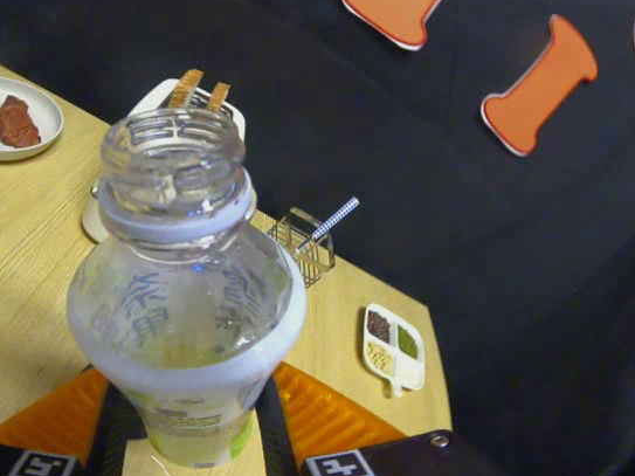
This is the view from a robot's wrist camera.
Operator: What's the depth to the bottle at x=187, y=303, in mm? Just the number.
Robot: 80
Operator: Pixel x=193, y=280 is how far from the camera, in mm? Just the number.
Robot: 80
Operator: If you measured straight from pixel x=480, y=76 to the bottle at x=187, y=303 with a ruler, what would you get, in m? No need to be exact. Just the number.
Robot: 0.60
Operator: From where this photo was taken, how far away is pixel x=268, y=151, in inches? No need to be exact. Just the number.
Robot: 24
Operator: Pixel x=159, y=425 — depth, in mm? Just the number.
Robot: 106
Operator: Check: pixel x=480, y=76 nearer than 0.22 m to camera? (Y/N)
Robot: N
